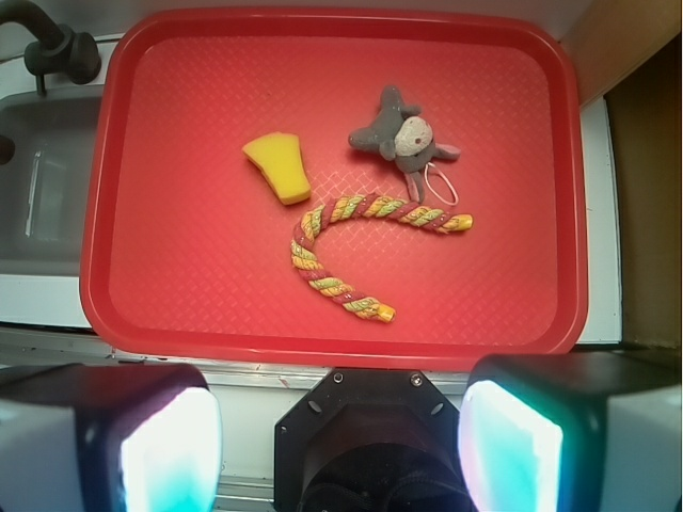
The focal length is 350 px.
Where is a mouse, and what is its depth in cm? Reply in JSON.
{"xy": [400, 132], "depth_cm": 27.4}
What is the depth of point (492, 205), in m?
0.297
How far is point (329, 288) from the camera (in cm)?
28.7
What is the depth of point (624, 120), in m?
0.288
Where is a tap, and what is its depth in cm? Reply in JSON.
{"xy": [53, 48], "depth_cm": 28.5}
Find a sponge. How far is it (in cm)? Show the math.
Pixel: (279, 166)
Edges: (268, 135), (285, 205)
Apparent size = √((285 - 268)² + (205 - 135)²) = 72 px
Actual size ≈ 6.2 cm
Distance = focal length × actual size / apparent size = 350 × 6.2 / 72 = 30.1 cm
